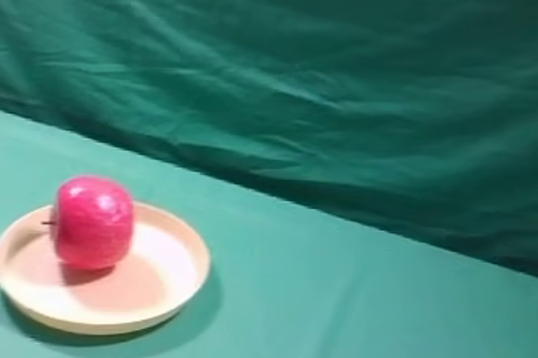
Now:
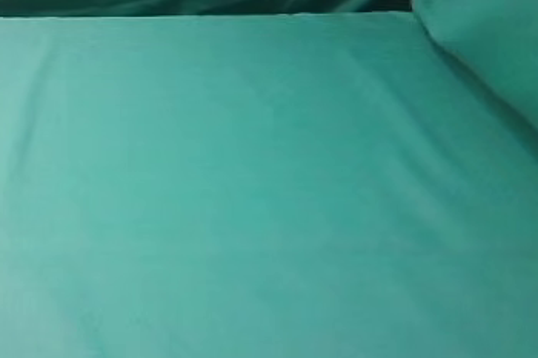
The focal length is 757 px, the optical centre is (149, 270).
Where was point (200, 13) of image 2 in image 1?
[510, 258]
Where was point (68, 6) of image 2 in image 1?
[386, 215]
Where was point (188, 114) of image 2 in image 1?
out of view
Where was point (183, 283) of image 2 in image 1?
out of view
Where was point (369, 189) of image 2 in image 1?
out of view
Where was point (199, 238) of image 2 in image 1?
out of view
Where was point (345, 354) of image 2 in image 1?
out of view
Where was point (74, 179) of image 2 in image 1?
out of view
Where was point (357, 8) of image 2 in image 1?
out of view
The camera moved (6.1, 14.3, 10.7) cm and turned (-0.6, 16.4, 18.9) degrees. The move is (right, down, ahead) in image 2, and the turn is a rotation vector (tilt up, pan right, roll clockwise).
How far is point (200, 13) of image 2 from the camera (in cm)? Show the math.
In image 1: (510, 258)
Lens distortion: small
With the camera's turn undone = (510, 258) rotated by (0.6, -16.4, -18.9) degrees = (252, 179)
Disparity in y = 179 - 13 = 166 px
Pixels from centre = 179 - 270 = -91 px
Depth = (focal length * move down - pixels from centre * move ahead) / disparity = (757 * 14.3 - (-91) * 10.7) / 166 = (10825.1 - (-973.7)) / 166 = 11798.8 / 166 = 71.1 cm
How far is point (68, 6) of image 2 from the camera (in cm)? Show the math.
In image 1: (386, 215)
Lens distortion: small
With the camera's turn undone = (386, 215) rotated by (0.6, -16.4, -18.9) degrees = (136, 173)
Disparity in y = 173 - 6 = 167 px
Pixels from centre = 173 - 270 = -97 px
Depth = (focal length * move down - pixels from centre * move ahead) / disparity = (757 * 14.3 - (-97) * 10.7) / 167 = (10825.1 - (-1037.9)) / 167 = 11863 / 167 = 71.0 cm
